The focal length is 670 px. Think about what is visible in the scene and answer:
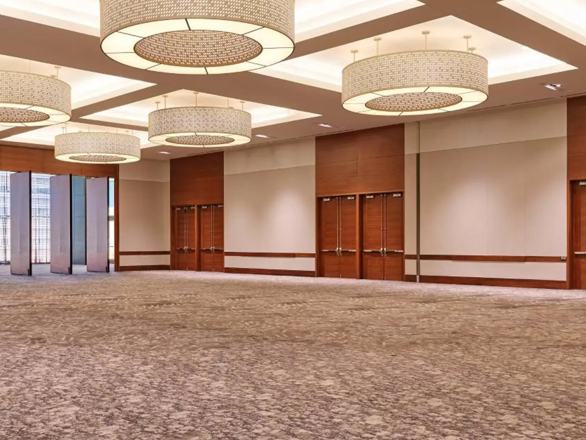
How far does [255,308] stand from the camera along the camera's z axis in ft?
33.3

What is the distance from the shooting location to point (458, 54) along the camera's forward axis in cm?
1044

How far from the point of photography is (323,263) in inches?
793

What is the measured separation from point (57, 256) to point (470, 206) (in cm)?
1342

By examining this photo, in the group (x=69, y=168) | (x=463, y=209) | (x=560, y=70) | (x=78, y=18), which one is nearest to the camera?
(x=78, y=18)

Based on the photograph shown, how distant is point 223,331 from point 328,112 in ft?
32.5

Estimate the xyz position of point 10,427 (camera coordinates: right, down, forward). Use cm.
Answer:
(-158, 116, 360)

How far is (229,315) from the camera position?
9137mm

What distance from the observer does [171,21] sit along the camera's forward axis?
7.23 metres

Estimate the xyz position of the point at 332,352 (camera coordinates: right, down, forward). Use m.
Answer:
(0.35, 1.23, 6.25)

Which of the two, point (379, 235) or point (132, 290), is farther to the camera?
point (379, 235)

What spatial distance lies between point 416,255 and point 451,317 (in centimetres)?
881

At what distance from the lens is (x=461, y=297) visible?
497 inches

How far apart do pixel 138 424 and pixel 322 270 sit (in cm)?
1648

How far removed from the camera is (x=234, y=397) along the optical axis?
14.4 ft

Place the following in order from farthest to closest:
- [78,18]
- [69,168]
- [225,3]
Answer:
[69,168], [78,18], [225,3]

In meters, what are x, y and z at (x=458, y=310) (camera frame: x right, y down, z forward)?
(2.41, 1.34, 10.09)

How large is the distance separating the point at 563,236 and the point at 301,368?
11.7 meters

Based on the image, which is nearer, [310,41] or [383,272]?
[310,41]

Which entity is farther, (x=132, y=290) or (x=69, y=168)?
(x=69, y=168)

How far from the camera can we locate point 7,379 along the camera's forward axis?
15.7 ft

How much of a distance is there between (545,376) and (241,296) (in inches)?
299

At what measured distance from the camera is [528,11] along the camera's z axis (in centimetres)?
997
